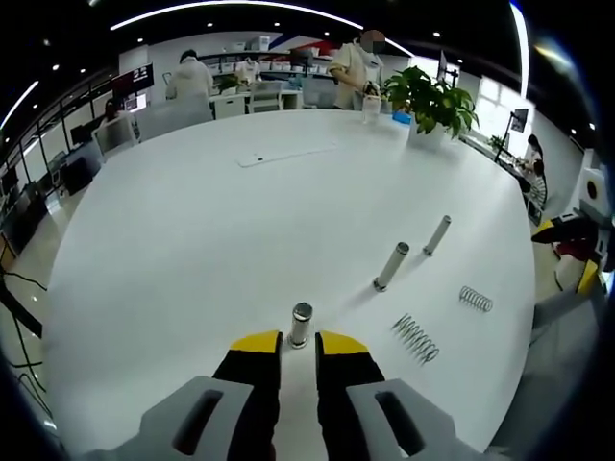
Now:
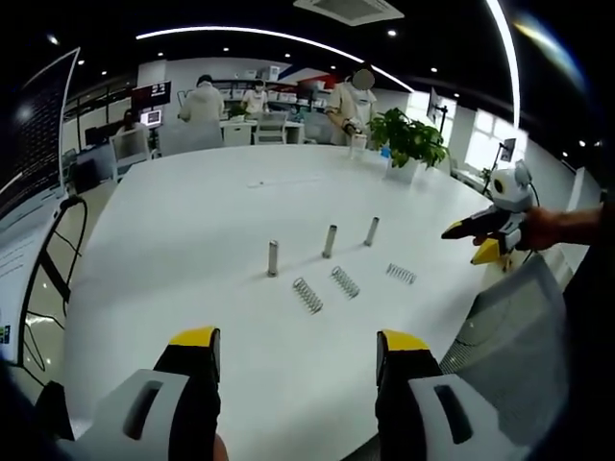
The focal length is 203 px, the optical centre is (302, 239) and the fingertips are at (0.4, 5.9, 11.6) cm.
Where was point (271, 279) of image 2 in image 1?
[298, 350]
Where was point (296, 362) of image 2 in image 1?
out of view
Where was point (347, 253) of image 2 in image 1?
[406, 275]
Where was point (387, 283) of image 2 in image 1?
[463, 322]
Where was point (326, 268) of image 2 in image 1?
[384, 312]
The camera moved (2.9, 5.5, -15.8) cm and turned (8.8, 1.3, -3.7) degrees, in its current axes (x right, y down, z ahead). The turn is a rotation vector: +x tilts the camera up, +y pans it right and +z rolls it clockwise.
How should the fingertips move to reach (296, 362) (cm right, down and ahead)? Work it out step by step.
Same point in image 1: out of view, so can't triangulate
Estimated depth: about 19.0 cm
Right of the camera: about -0.7 cm
Down from the camera: about 13.2 cm
From the fingertips = (right, down, depth) - fingertips = (-0.7, 13.2, 19.0) - (0.4, 5.9, 11.6) = (-1.1, 7.3, 7.4) cm
Between the fingers? no
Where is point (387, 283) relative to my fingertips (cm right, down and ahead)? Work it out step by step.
Same point in image 1: (463, 322)
Lens distortion: too large to triangulate
Estimated depth: about 30.4 cm
Right of the camera: about 13.8 cm
Down from the camera: about 7.1 cm
From the fingertips = (right, down, depth) - fingertips = (13.8, 7.1, 30.4) - (0.4, 5.9, 11.6) = (13.4, 1.2, 18.8) cm
Between the fingers? no
